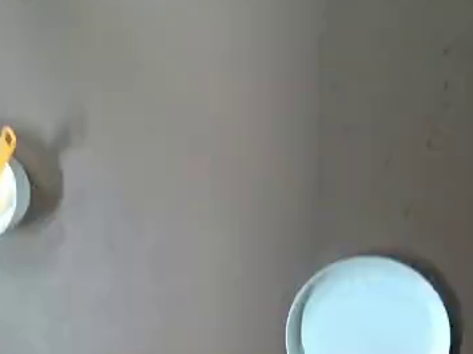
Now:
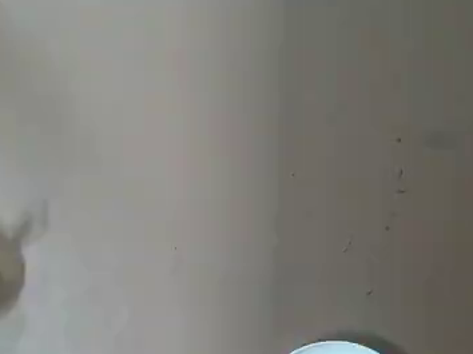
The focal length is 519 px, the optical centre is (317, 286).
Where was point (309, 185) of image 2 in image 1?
[349, 97]
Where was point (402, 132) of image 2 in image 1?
[448, 43]
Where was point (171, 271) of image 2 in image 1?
[208, 184]
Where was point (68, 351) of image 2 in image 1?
[104, 263]
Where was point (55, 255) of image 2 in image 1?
[92, 166]
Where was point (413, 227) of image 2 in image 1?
[455, 143]
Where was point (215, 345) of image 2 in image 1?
[250, 260]
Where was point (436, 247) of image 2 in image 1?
out of view
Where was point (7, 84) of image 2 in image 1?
out of view
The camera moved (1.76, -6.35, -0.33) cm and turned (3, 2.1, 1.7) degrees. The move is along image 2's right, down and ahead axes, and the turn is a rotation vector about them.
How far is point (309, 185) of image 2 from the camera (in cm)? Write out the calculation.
Match in image 1: (349, 97)
Lens distortion: small
Corrected for the turn = (349, 97) rotated by (-3, -2.1, -1.7) degrees = (324, 127)
Disparity in y = 127 - 185 = -58 px
Pixels from centre = 127 - 286 = -159 px
Depth = (focal length * move down - pixels from centre * move ahead) / disparity = (519 * (-6.35) - (-159) * (-0.33)) / (-58) = (-3295.65 - 52.47) / (-58) = -3348.12 / (-58) = 57.7 cm
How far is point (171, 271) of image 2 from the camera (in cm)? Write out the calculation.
Match in image 1: (208, 184)
Lens distortion: small
Corrected for the turn = (208, 184) rotated by (-3, -2.1, -1.7) degrees = (186, 215)
Disparity in y = 215 - 271 = -56 px
Pixels from centre = 215 - 286 = -71 px
Depth = (focal length * move down - pixels from centre * move ahead) / disparity = (519 * (-6.35) - (-71) * (-0.33)) / (-56) = (-3295.65 - 23.43) / (-56) = -3319.08 / (-56) = 59.3 cm
